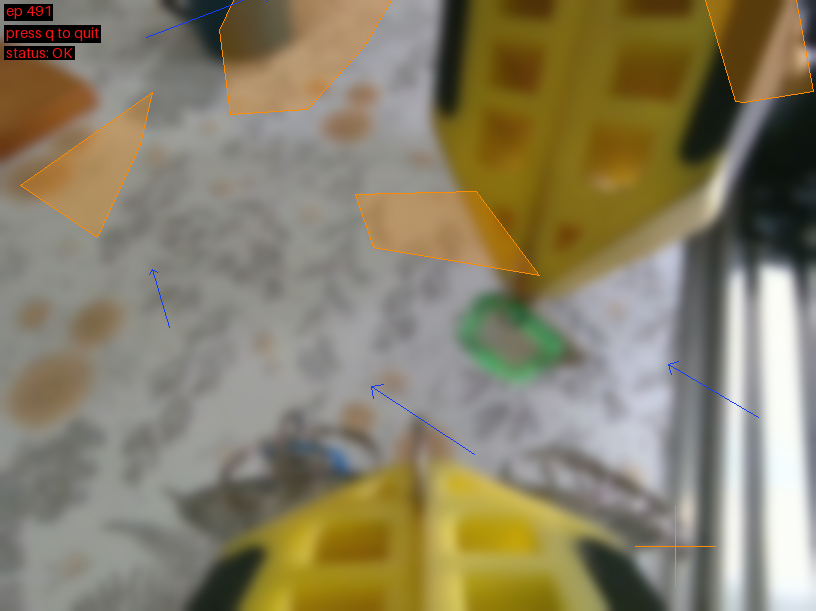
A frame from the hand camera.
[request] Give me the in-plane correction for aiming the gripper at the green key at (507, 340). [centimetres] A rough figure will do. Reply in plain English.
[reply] The lateral and vertical move bringing the gripper in line with the green key at (507, 340) is 2cm right and 2cm up.
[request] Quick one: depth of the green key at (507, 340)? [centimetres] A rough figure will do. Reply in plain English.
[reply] In this image, the depth of the green key at (507, 340) is roughly 11cm.
